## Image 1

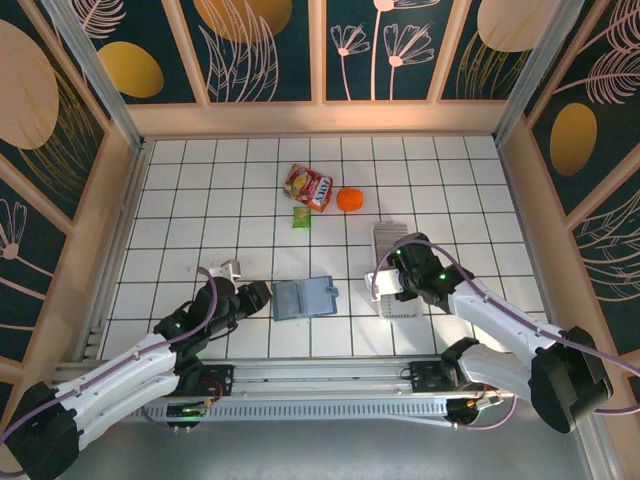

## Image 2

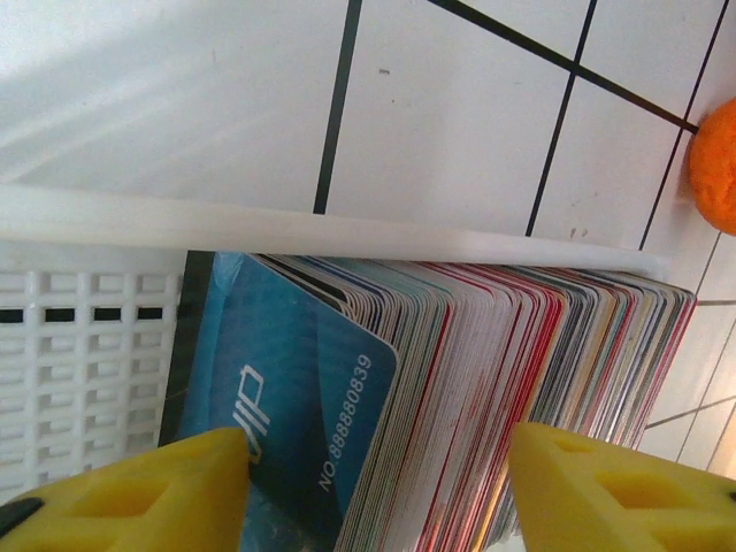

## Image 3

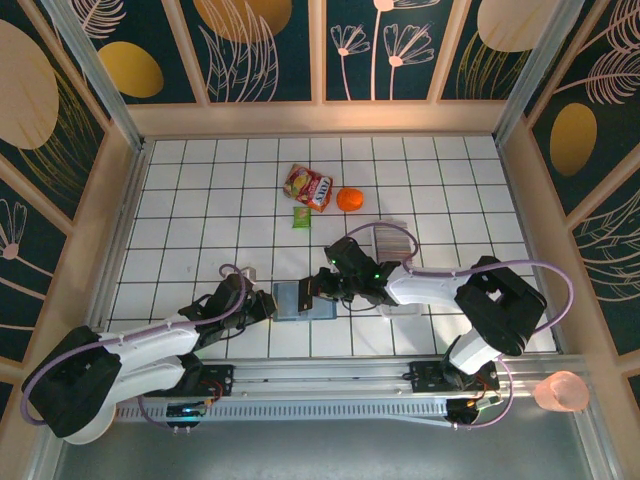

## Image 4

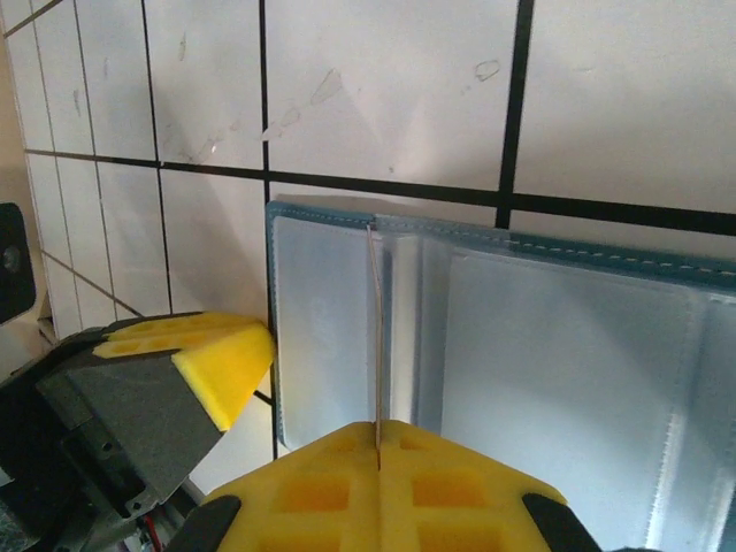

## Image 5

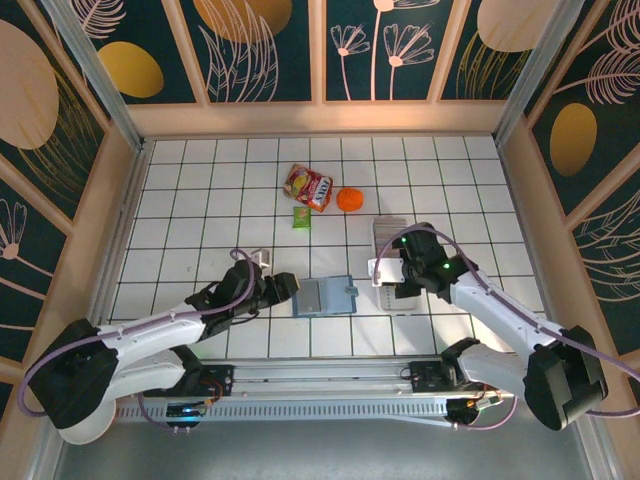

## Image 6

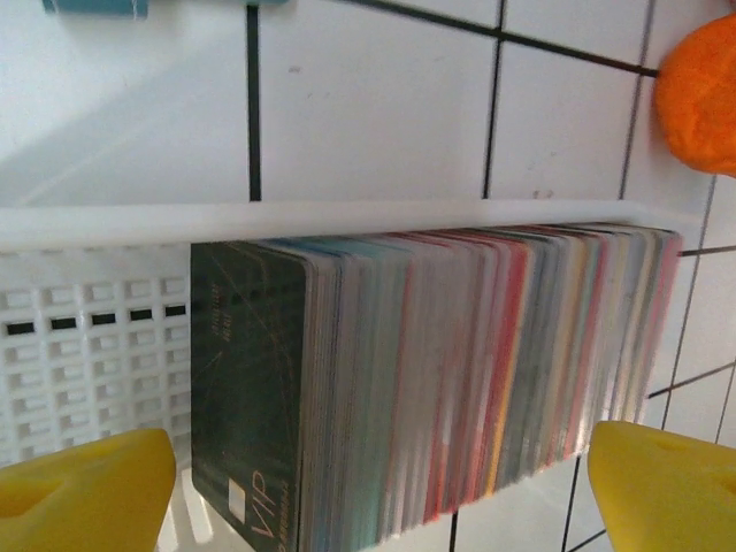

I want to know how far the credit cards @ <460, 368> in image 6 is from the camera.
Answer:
12.7 centimetres.
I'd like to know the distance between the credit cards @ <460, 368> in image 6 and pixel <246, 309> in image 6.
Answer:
6.0 centimetres.
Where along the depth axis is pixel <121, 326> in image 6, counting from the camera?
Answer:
13.0 centimetres.
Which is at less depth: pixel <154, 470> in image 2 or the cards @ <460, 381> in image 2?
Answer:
Pixel <154, 470> in image 2.
